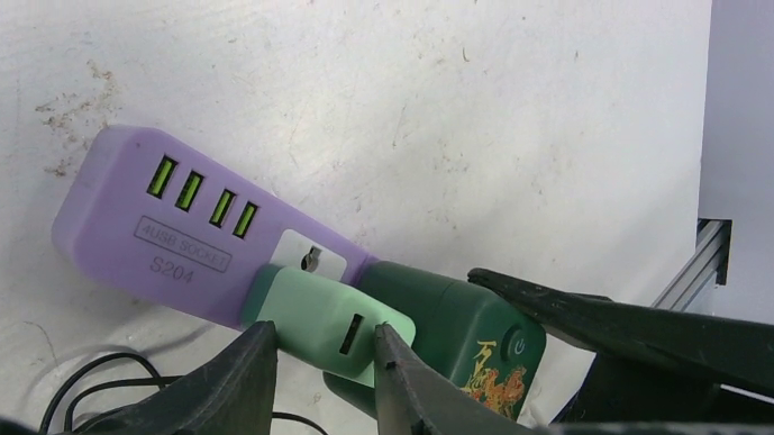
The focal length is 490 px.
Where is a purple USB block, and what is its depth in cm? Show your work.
Location: (175, 241)
Opposite edges: (173, 308), (245, 180)
Apparent size = sqrt((245 - 173)^2 + (308 - 180)^2) = 147 px
Actual size: about 4.9 cm
Distance = focal length * actual size / apparent size = 490 * 4.9 / 147 = 16.3 cm
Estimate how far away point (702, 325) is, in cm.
15.3
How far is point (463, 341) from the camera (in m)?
0.159
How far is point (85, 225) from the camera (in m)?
0.141
